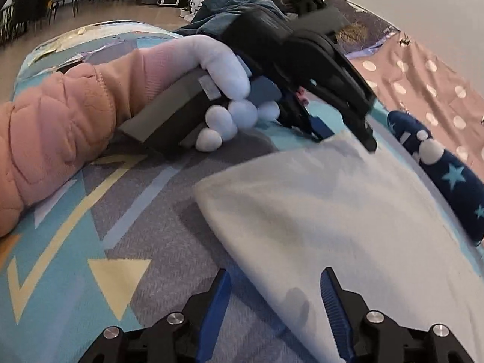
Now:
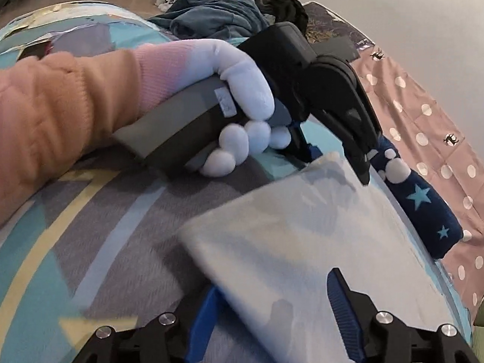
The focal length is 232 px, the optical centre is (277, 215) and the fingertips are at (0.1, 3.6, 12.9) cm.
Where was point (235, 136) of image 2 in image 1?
[216, 115]
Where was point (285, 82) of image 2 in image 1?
[267, 61]
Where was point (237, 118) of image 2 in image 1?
[221, 100]
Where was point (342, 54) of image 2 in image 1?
[320, 27]
